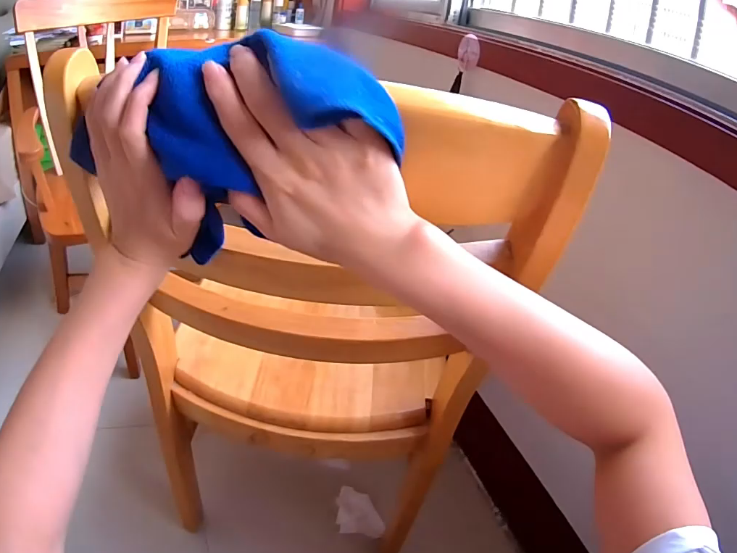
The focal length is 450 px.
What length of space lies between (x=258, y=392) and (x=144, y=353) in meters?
0.16

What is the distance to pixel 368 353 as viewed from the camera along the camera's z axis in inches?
17.80

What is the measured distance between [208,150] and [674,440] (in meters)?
0.36

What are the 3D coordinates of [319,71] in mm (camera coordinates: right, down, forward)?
(-24, -102, 207)

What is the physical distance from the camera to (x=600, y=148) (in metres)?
0.26

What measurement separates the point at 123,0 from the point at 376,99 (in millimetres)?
1277

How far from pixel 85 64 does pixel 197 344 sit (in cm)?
44.7

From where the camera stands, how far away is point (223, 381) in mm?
577

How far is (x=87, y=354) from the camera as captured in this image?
0.801 feet

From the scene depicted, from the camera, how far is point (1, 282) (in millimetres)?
1077

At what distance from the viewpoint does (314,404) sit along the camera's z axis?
0.58m

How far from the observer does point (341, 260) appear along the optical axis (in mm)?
264

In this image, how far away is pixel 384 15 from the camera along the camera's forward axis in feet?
4.47

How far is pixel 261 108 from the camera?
217mm

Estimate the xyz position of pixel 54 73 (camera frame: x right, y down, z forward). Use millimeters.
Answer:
(-233, -145, 245)

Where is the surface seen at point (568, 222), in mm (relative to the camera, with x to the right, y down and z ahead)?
(147, -37, 304)
